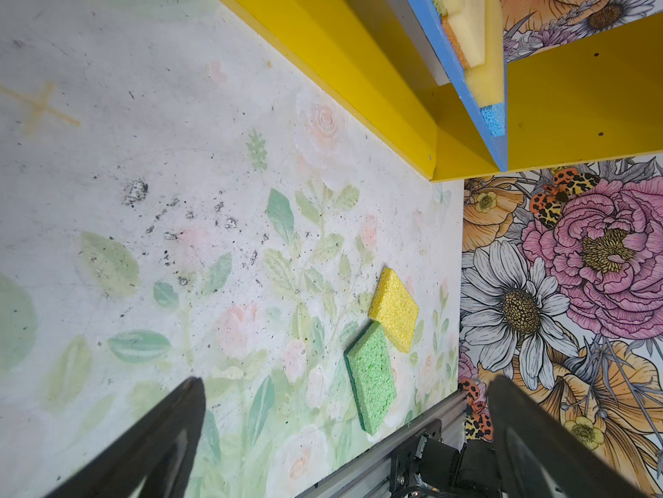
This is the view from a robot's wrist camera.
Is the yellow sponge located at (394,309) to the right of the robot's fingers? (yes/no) Yes
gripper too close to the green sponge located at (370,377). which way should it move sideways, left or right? Left
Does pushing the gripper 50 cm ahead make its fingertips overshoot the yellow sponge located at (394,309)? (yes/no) Yes
